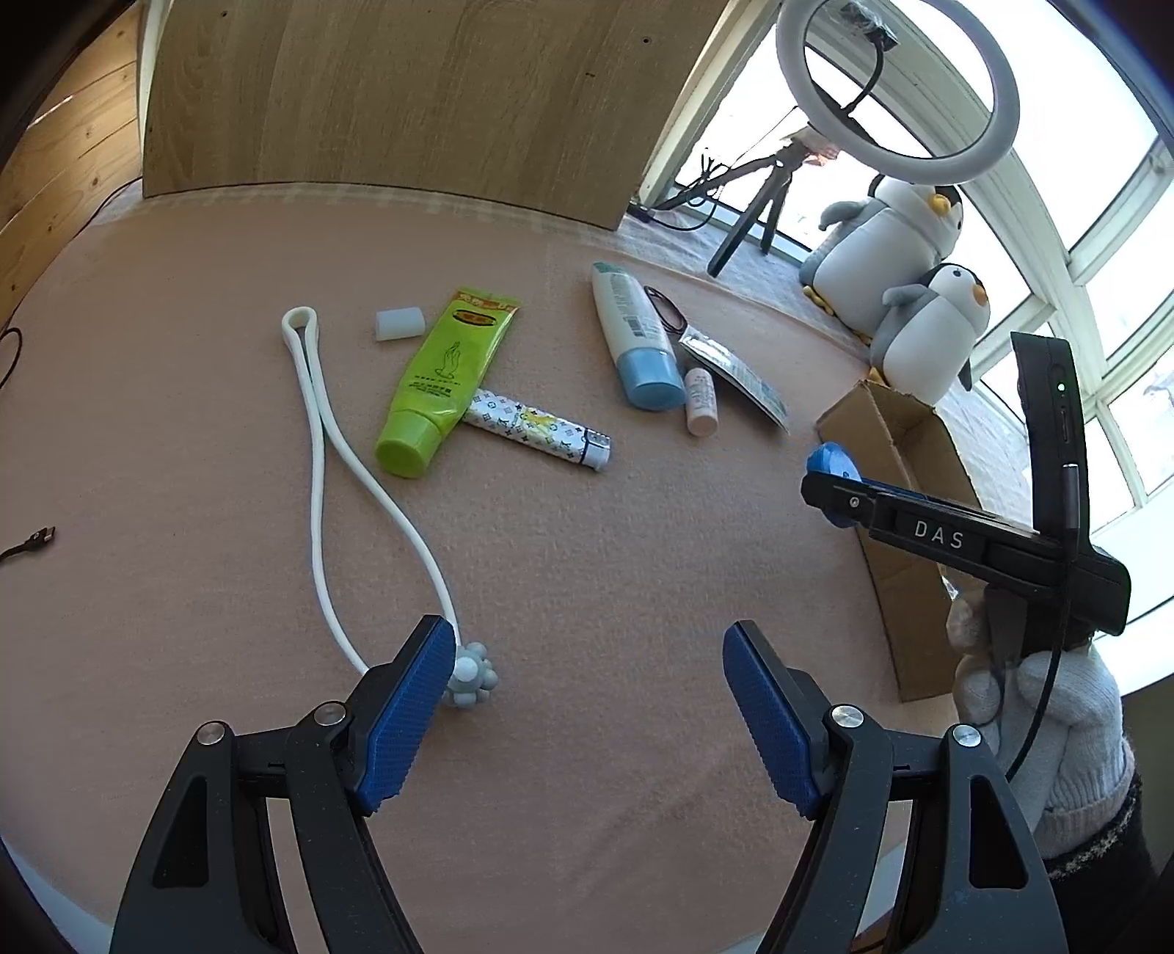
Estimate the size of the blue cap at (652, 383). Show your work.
Real size ~ 4.2 cm
Endpoints: (640, 347), (661, 410)
Size in the image = sqrt((661 - 640)**2 + (410 - 347)**2) = 66 px
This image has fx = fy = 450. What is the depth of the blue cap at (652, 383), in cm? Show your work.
Depth = focal length * real size / size in the image = 450 * 4.2 / 66 = 28.6 cm
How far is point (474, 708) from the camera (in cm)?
17.3
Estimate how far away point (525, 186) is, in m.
0.351
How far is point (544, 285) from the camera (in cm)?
31.6
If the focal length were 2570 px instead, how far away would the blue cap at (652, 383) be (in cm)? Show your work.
Depth = focal length * real size / size in the image = 2570 * 4.2 / 66 = 163.5 cm
